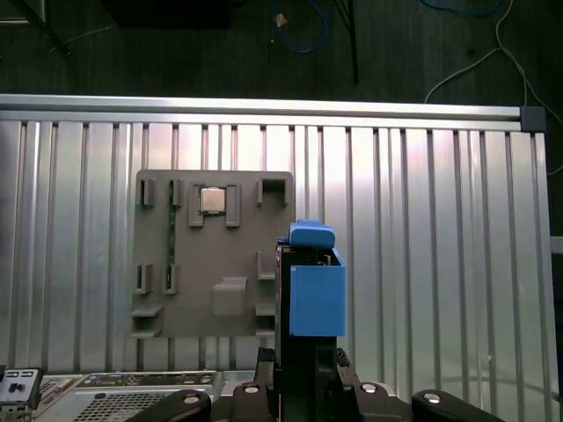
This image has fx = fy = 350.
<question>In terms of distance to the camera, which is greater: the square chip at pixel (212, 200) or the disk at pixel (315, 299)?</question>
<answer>the square chip</answer>
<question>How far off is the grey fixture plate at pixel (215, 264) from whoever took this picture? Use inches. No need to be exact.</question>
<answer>18 in</answer>
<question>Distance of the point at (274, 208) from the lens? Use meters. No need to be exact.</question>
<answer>0.46 m</answer>
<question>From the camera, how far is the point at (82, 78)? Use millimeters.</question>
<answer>1287 mm</answer>
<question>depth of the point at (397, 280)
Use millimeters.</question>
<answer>474 mm</answer>
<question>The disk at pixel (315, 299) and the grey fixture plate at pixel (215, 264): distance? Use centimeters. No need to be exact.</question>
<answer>35 cm</answer>
